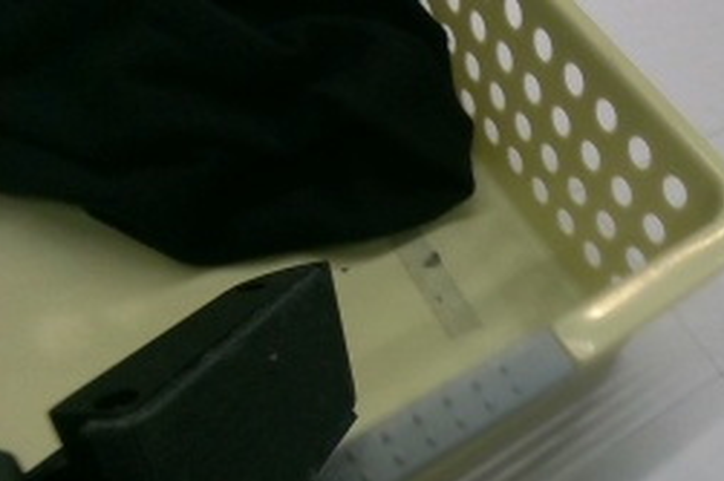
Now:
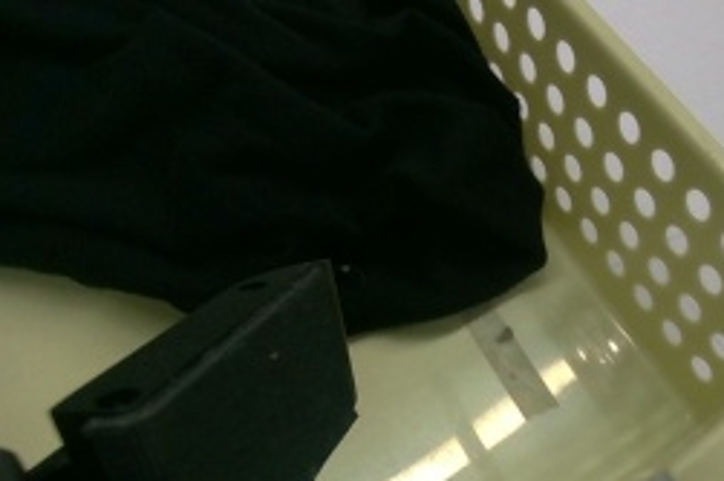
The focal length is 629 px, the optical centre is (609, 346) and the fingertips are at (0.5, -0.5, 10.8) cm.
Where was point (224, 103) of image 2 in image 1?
[145, 16]
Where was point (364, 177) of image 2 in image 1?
[289, 95]
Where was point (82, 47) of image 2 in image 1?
out of view
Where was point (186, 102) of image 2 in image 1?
[105, 13]
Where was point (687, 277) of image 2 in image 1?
[602, 193]
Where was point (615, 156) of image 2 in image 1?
[533, 77]
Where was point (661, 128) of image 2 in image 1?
[572, 42]
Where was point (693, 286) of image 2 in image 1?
[607, 201]
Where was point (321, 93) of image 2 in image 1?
[246, 13]
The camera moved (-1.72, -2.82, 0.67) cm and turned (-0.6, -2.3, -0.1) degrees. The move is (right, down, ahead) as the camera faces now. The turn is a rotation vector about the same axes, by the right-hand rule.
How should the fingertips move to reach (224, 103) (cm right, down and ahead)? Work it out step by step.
In image 1: (145, 16)
Lens distortion: small
With the camera's turn undone = (145, 16) rotated by (0.6, 2.3, 0.1) degrees = (181, 16)
Disparity in y = 16 − 103 = -87 px
Pixels from centre = 16 − 346 = -330 px
Depth = (focal length × move down − pixels from centre × move ahead) / disparity = (629 × (-2.82) − (-330) × 0.67) / (-87) = (-1773.78 − (-221.1)) / (-87) = -1552.68 / (-87) = 17.8 cm
Right of the camera ≈ -11.0 cm
Down from the camera ≈ -7.0 cm
Offset = (right, down, depth) − fingertips = (-11.0, -7.0, 17.8) − (0.5, -0.5, 10.8) = (-11.5, -6.5, 7.0) cm
Between the fingers? no
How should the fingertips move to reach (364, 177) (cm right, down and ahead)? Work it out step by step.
In image 1: (289, 95)
Lens distortion: small
With the camera's turn undone = (289, 95) rotated by (0.6, 2.3, 0.1) degrees = (319, 92)
Disparity in y = 92 − 177 = -85 px
Pixels from centre = 92 − 346 = -254 px
Depth = (focal length × move down − pixels from centre × move ahead) / disparity = (629 × (-2.82) − (-254) × 0.67) / (-85) = (-1773.78 − (-170.18)) / (-85) = -1603.6 / (-85) = 18.9 cm
Right of the camera = (x − centre x) × depth / focal length = (364 − 609) × 18.9 / 629 = -7.4 cm
Down from the camera = (y − centre y) × depth / focal length = (177 − 346) × 18.9 / 629 = -5.1 cm
Offset = (right, down, depth) − fingertips = (-7.4, -5.1, 18.9) − (0.5, -0.5, 10.8) = (-7.9, -4.6, 8.1) cm
Between the fingers? no
